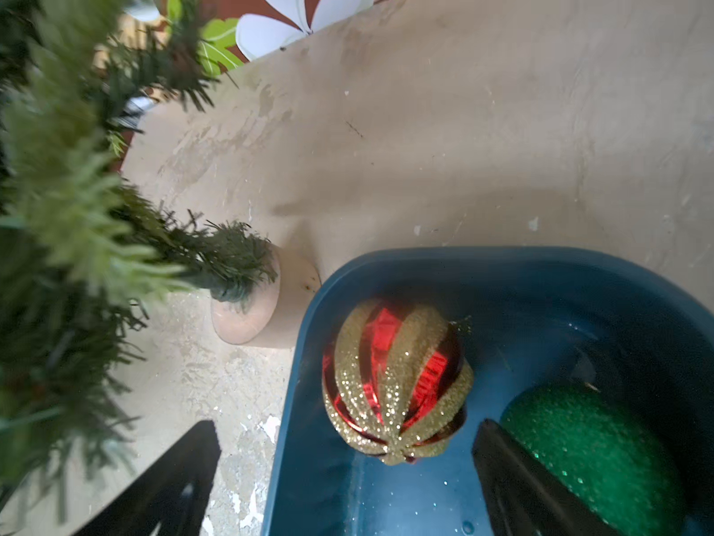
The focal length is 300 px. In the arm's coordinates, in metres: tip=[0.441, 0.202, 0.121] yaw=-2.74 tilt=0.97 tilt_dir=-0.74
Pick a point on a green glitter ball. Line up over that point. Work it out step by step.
Green glitter ball: pixel (589, 450)
Going straight down, the gripper lands at: (386, 430)
Offset right in the image ≈ 0.067 m
Offset up in the image ≈ -0.004 m
Image right, in the arm's axes = (cos(yaw), sin(yaw)) = (cos(-2.74), sin(-2.74)) = (-0.920, -0.391)
Image up, in the arm's axes = (-sin(yaw), cos(yaw)) = (0.391, -0.920)
Move = offset right × image right + offset up × image up = 0.067 × (-0.920, -0.391) + (-0.004) × (0.391, -0.920) = (-0.063, -0.023) m
Goal = tip + move = (0.441, 0.202) + (-0.063, -0.023) = (0.378, 0.179) m
Distance to move = √((-0.063)² + (-0.023)²) = 0.067 m
Lined up already (within 0.02 m)? 0.067 ≥ 0.02, so no
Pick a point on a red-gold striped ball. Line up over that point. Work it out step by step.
Red-gold striped ball: pixel (395, 385)
Going straight down, the gripper lands at: (386, 430)
Offset right in the image ≈ 0.005 m
Offset up in the image ≈ 0.015 m
Image right, in the arm's axes = (cos(yaw), sin(yaw)) = (cos(-2.74), sin(-2.74)) = (-0.920, -0.391)
Image up, in the arm's axes = (-sin(yaw), cos(yaw)) = (0.391, -0.920)
Move = offset right × image right + offset up × image up = 0.005 × (-0.920, -0.391) + 0.015 × (0.391, -0.920) = (0.001, -0.016) m
Goal = tip + move = (0.441, 0.202) + (0.001, -0.016) = (0.442, 0.186) m
Distance to move = √(0.001² + (-0.016)²) = 0.016 m
Lined up already (within 0.02 m)? 0.016 < 0.02, so yes
